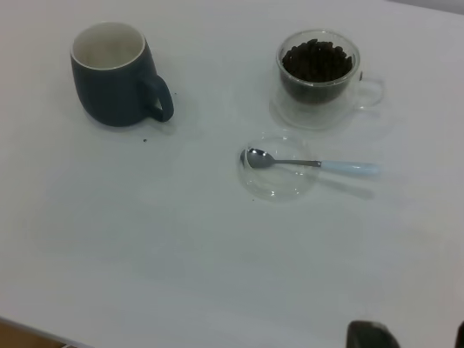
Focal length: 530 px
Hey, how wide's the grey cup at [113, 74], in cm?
9.3 cm.
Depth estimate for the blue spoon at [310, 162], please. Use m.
0.575 m.
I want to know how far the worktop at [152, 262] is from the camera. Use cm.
52.0 cm.
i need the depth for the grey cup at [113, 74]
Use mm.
543 mm.
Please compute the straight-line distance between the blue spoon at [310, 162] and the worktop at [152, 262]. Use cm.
20.3 cm.
